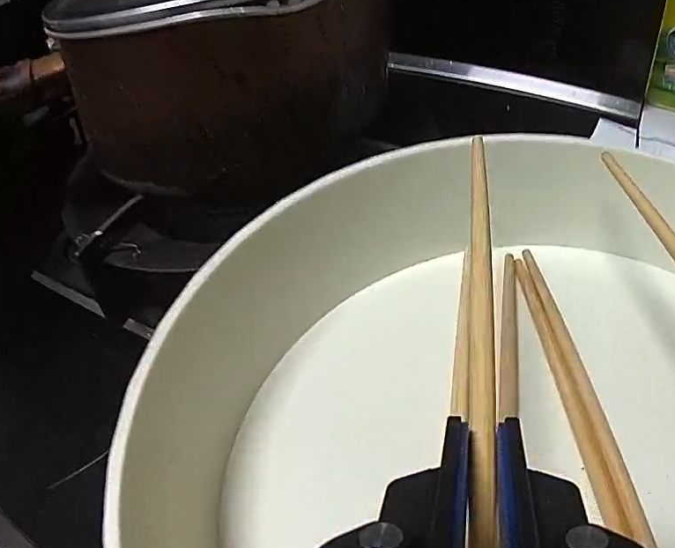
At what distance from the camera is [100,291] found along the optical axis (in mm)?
250

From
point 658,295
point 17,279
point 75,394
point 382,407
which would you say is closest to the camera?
point 382,407

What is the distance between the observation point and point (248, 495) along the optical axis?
0.176 meters

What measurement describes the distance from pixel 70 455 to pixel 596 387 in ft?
0.773

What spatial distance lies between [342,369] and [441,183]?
0.293ft

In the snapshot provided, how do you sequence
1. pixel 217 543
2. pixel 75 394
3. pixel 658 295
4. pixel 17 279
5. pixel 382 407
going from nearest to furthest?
pixel 217 543, pixel 382 407, pixel 658 295, pixel 75 394, pixel 17 279

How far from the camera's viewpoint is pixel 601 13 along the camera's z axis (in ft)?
1.236

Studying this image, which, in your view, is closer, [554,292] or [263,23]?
[263,23]

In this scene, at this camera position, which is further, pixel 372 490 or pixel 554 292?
pixel 554 292

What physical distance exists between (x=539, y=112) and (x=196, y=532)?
16.03 inches

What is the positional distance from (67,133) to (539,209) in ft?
1.490

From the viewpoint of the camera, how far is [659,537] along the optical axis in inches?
5.53

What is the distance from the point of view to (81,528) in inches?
7.73

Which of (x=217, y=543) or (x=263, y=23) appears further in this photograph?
(x=263, y=23)

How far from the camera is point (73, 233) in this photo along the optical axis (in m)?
0.259

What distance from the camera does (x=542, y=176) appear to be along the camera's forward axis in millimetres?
229

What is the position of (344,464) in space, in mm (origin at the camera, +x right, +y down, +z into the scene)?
(0, 66, 181)

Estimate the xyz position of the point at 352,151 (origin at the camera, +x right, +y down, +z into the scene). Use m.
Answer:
(0.006, -0.063, 0.275)

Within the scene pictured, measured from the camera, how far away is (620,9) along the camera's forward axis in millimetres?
365

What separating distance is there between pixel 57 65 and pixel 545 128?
13.86 inches

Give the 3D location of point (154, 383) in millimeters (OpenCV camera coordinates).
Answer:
(-55, 30, 150)

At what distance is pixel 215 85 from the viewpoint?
0.698 feet

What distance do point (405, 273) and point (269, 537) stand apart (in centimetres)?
13.1
